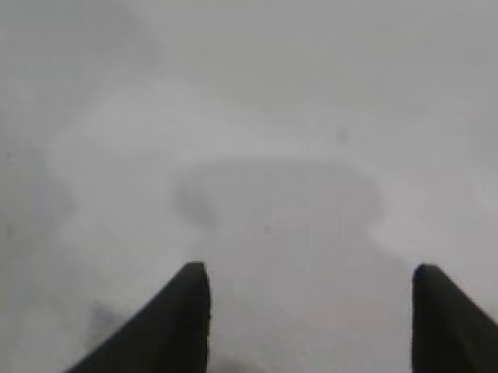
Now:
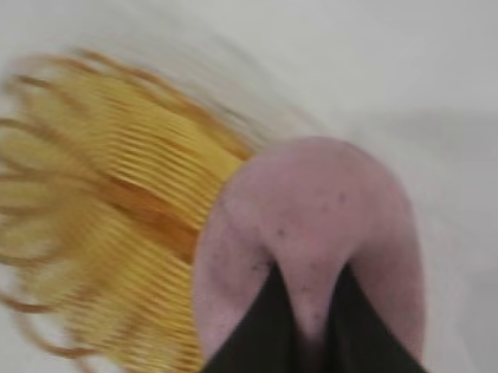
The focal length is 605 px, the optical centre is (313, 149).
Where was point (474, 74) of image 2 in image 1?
[104, 178]
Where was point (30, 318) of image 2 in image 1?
out of view
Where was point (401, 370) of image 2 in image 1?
on the gripper
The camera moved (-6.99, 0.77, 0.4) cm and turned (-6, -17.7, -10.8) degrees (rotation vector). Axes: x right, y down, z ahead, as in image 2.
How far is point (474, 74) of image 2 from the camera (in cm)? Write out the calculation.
In image 1: (104, 178)
Lens distortion: small
Corrected for the turn = (104, 178) rotated by (6, 17.7, 10.8) degrees = (302, 94)
Shift in x = 302 − 474 = -172 px
Pixels from centre = 302 − 313 = -11 px
Depth = (focal length × move right − pixels from centre × move ahead) ÷ shift = (605 × (-6.99) − (-11) × 0.4) ÷ (-172) = (-4228.95 − (-4.4)) ÷ (-172) = -4224.55 ÷ (-172) = 24.6 cm
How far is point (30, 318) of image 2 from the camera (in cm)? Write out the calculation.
In image 1: out of view, so can't triangulate
Depth ≈ 28.6 cm
